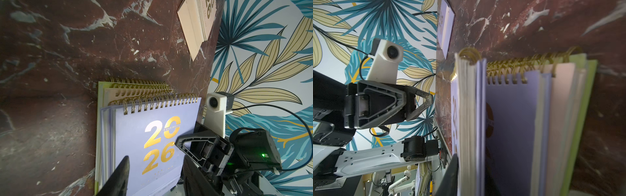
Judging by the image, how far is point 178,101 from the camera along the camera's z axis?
0.17 m

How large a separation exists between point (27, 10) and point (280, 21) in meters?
0.75

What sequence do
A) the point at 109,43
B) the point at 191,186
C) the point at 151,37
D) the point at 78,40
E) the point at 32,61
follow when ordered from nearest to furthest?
1. the point at 191,186
2. the point at 32,61
3. the point at 78,40
4. the point at 109,43
5. the point at 151,37

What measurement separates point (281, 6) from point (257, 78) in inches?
10.81

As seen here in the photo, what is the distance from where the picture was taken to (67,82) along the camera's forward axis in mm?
119

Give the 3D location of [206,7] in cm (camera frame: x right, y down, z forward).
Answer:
(14.5, -24.1, 31.3)

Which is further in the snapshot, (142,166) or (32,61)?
(142,166)

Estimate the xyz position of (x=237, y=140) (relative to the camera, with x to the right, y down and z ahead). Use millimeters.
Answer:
(182, 91, 246)

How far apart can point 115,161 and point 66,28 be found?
0.474ft

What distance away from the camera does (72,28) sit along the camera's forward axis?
113 mm

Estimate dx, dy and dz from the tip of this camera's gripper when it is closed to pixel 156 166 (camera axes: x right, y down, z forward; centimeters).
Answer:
(0.0, 5.7, 8.8)

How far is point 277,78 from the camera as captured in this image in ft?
1.53

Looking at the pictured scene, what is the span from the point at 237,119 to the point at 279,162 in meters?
0.40

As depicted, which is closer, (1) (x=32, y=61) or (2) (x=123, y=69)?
(1) (x=32, y=61)

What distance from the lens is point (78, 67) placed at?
12.3cm

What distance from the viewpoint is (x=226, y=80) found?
58.4cm

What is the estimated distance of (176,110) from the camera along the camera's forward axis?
6.72 inches

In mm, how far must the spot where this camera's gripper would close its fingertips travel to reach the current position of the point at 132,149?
57

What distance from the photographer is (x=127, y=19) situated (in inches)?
6.16

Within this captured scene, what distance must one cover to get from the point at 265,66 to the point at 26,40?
28.31 inches

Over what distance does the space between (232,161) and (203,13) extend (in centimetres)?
37.3

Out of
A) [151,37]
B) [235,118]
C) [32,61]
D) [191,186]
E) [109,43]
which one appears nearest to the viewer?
[191,186]

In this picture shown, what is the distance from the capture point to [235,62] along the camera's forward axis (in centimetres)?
55.4

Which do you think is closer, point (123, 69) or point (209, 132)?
point (123, 69)

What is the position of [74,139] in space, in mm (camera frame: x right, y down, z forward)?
(-101, 48, 135)

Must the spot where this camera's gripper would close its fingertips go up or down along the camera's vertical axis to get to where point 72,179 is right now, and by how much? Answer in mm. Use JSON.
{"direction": "down", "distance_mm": 50}

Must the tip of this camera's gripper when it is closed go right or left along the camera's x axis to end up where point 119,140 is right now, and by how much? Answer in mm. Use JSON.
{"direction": "left", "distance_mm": 43}
